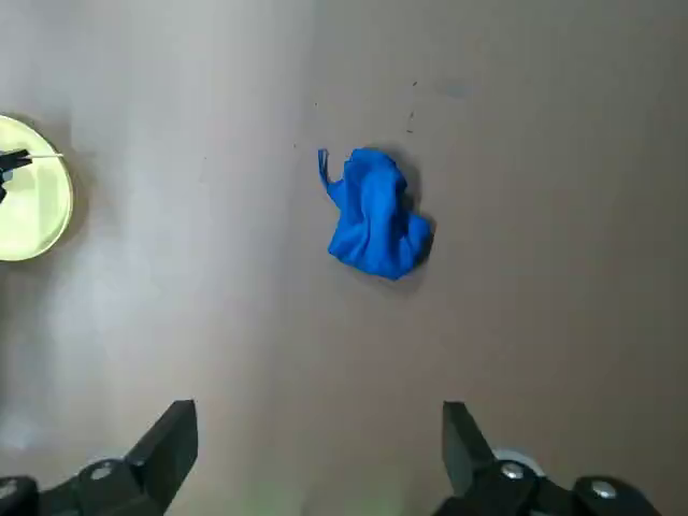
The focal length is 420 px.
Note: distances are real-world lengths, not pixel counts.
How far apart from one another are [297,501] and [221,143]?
0.53 m

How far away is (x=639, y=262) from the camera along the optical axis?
0.53 metres

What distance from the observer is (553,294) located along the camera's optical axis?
54.6 cm

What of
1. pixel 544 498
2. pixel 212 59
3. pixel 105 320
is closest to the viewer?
pixel 544 498

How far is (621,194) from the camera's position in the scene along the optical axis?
1.700ft

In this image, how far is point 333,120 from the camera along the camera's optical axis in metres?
0.51

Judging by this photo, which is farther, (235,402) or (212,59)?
(235,402)

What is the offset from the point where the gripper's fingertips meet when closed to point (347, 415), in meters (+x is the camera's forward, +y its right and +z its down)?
(0.434, 0.012, 0.167)

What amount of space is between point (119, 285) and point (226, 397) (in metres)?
0.21

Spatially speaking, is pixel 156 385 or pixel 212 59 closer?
pixel 212 59

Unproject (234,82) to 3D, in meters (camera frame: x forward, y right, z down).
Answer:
(0.507, -0.135, -0.218)

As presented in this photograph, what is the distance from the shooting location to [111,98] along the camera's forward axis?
51.5 centimetres

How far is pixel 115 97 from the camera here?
514mm

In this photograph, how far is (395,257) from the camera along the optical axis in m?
0.51

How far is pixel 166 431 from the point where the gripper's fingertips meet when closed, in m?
0.06

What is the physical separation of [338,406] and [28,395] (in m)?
0.45

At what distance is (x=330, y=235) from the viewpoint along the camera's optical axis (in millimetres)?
541

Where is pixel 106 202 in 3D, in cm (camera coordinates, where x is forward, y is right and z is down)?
(54.0, -31.1, -7.5)

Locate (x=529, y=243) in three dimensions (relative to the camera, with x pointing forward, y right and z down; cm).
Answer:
(53.4, 23.7, -2.1)

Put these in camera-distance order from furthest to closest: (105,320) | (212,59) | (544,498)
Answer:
(105,320), (212,59), (544,498)

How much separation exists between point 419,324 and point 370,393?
0.12 metres

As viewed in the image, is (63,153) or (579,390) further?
(579,390)

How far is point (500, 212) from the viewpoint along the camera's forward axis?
528 mm

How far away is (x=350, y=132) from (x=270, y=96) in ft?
0.35

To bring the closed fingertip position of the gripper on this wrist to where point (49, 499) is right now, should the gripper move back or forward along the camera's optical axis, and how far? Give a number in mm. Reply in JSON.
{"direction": "back", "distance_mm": 59}

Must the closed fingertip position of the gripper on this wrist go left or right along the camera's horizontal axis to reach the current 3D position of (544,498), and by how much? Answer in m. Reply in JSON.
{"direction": "right", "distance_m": 0.052}

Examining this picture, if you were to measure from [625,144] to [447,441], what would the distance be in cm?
52.7
